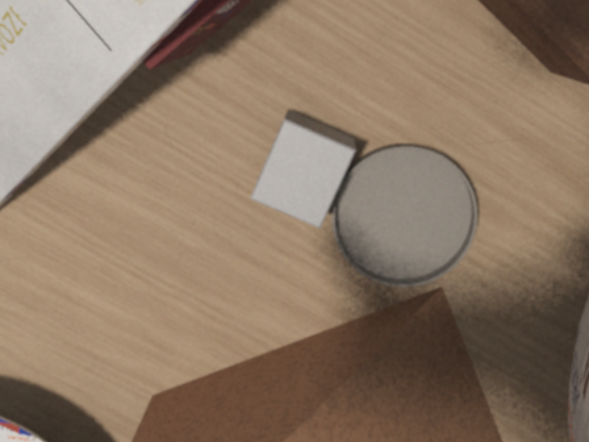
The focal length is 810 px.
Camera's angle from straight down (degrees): 15
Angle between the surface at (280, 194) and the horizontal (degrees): 0
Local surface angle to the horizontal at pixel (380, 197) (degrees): 0
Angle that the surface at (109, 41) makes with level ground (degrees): 35
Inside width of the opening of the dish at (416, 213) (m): 0.06
